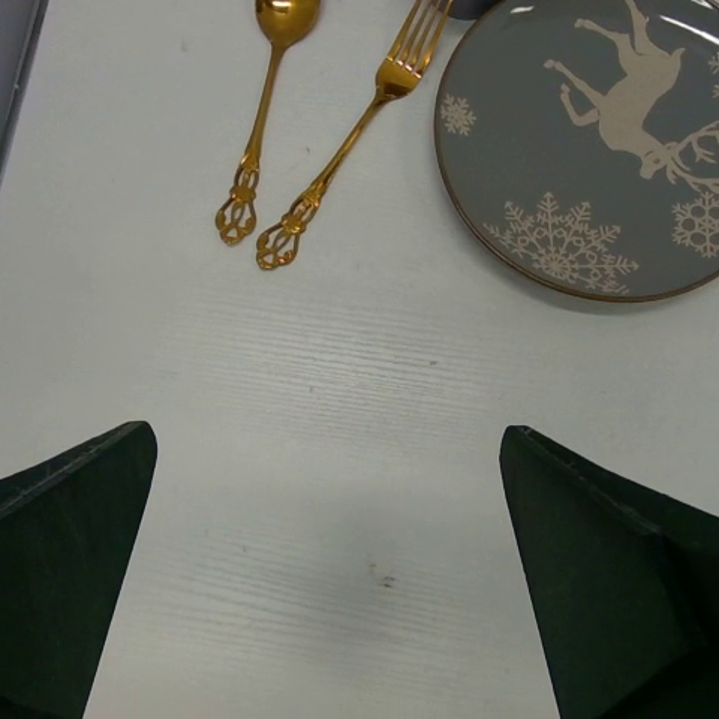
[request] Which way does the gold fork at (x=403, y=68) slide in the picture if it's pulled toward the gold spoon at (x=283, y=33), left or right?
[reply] left
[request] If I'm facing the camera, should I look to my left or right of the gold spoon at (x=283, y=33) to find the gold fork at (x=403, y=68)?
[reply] left
